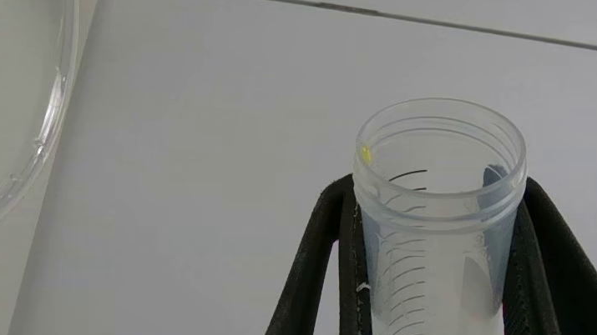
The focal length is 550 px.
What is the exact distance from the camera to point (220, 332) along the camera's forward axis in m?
0.34

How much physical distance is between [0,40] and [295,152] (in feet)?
0.57

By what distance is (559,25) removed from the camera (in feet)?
1.36

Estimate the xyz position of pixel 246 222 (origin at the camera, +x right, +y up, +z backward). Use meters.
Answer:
(-0.033, -0.036, -0.365)

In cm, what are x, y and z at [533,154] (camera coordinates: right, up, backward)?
(17.2, 1.0, -37.9)

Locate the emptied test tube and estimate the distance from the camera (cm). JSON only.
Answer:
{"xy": [433, 256], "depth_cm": 13.6}

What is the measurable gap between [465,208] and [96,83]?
326 millimetres

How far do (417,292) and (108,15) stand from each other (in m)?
0.35

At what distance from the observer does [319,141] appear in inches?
15.16

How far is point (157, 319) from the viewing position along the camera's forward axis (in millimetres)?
343

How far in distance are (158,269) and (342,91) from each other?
0.573ft

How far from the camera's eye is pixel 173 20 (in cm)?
41.8

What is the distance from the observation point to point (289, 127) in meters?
0.39

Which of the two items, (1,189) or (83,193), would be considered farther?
(83,193)

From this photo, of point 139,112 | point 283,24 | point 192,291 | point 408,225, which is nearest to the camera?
point 408,225

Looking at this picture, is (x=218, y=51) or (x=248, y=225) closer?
(x=248, y=225)

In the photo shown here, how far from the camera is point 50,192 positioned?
0.37m

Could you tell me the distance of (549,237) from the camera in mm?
132
